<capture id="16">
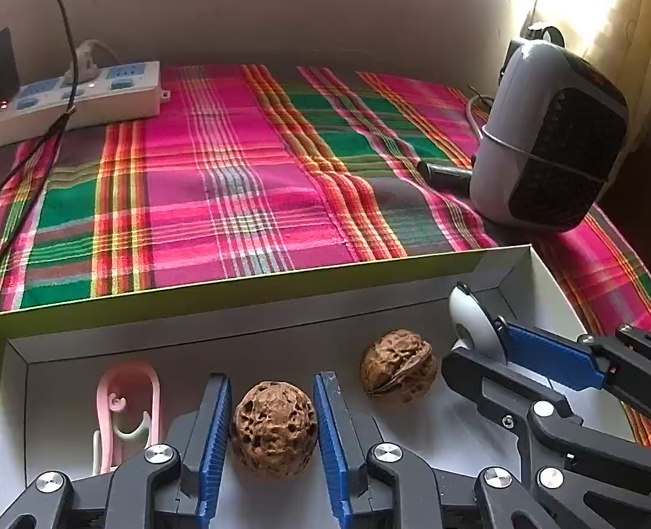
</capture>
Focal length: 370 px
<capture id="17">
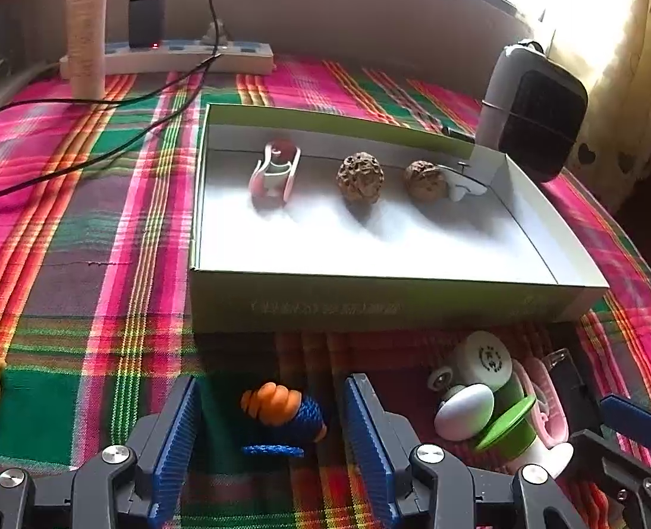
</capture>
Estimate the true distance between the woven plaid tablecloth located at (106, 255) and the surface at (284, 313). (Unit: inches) 3.6 inches
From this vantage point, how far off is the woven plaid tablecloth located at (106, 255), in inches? 5.9 inches
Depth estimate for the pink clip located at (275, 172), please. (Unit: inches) 8.1 inches
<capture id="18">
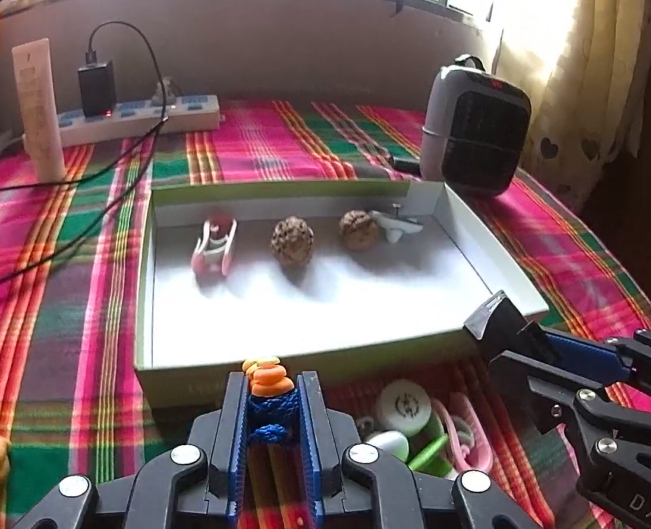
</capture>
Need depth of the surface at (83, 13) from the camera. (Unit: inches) 14.2 inches
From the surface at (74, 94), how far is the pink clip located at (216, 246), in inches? 17.8 inches
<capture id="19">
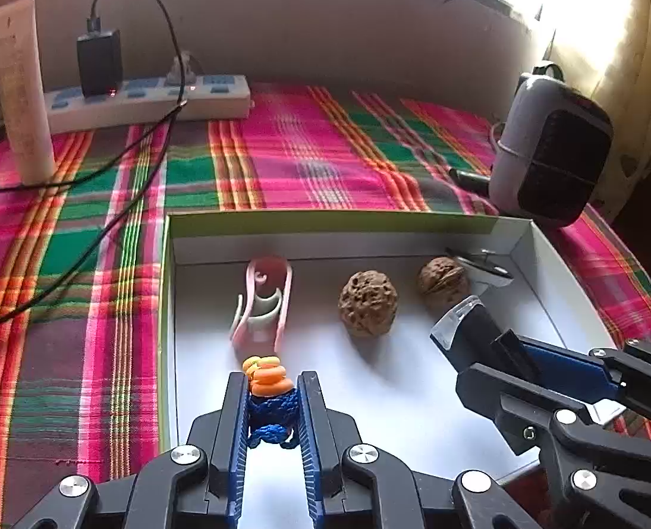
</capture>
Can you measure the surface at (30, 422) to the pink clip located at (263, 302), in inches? 4.8 inches
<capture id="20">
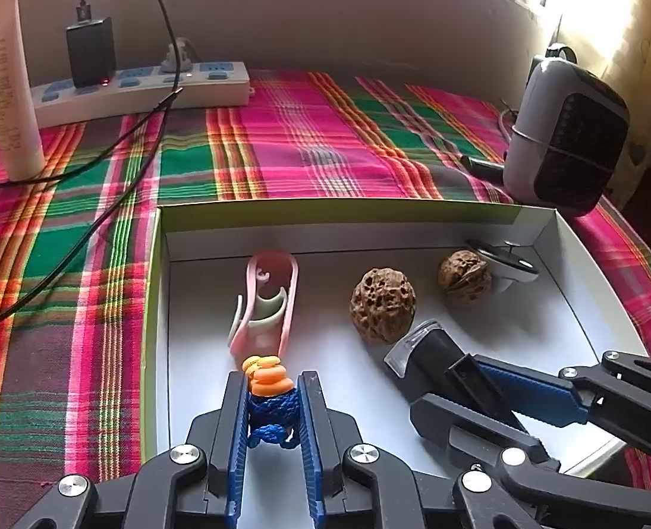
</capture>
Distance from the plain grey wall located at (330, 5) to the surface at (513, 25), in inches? 13.9 inches
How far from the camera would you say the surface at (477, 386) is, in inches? 5.0 inches
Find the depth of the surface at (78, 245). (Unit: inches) 6.3 inches
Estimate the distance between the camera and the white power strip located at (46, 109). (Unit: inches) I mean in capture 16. 7.8 inches
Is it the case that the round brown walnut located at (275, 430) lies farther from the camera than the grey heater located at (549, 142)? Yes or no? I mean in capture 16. no
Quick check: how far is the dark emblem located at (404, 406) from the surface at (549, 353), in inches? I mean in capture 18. 2.9 inches
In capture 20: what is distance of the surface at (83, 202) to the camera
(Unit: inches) 7.4 inches
